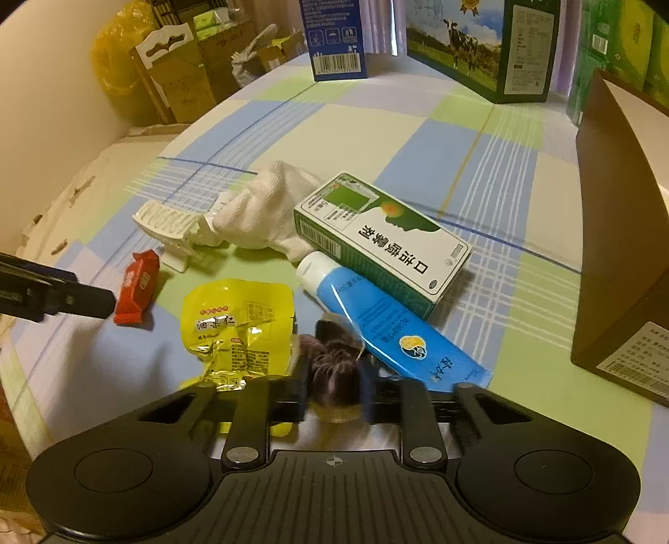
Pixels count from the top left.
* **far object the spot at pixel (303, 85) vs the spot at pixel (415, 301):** The spot at pixel (303, 85).
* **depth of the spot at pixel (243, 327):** 19.2 centimeters.
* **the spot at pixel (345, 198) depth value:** 21.3 centimeters.
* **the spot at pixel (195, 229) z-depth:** 21.9 centimeters.
